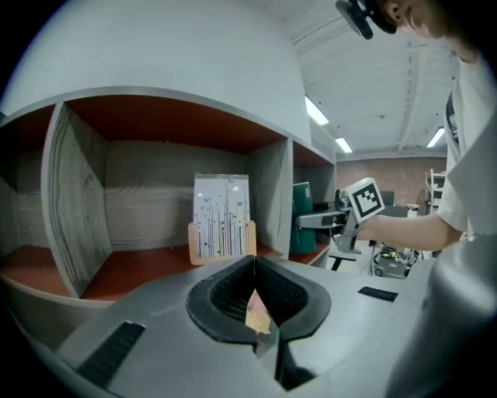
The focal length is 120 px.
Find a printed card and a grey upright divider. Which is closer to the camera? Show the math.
Printed card: pixel (221, 225), depth ≈ 17.8 cm
Grey upright divider: pixel (272, 199), depth ≈ 21.9 cm
Depths: 17.8 < 21.9
Closer to the camera: printed card
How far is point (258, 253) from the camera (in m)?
0.203
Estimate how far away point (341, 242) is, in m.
0.222
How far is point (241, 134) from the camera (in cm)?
17.6
